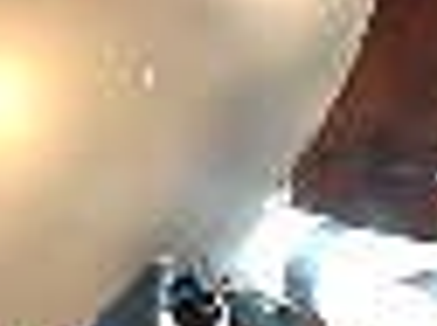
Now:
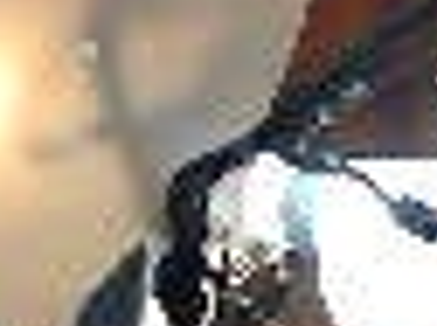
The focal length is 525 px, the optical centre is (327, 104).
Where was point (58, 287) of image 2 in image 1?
[82, 289]
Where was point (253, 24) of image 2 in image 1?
[301, 75]
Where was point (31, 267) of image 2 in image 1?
[46, 263]
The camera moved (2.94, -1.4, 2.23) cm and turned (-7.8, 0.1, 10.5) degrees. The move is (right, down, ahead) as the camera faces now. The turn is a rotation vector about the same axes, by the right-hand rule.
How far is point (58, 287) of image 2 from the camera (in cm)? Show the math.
In image 1: (82, 289)
Lens distortion: too large to triangulate
Depth ~ 36.1 cm
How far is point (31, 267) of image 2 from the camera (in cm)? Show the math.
In image 1: (46, 263)
Lens distortion: too large to triangulate
Depth ~ 34.6 cm
